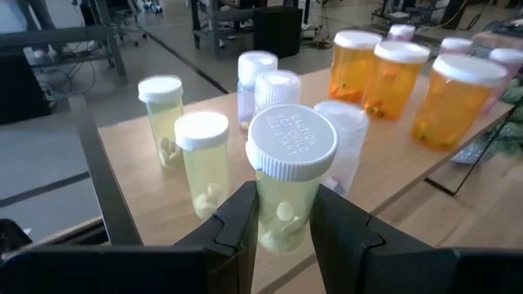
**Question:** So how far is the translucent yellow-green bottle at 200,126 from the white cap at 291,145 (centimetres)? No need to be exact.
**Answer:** About 7 cm, straight-line.

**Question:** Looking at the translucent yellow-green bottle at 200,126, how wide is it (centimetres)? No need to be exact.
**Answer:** About 2 cm, judging by the image.

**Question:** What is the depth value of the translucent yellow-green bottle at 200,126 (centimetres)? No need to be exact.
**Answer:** Its depth is about 13 cm.

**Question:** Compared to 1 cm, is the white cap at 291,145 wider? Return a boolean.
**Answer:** True

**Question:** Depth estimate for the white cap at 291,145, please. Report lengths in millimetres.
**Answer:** About 73 mm.

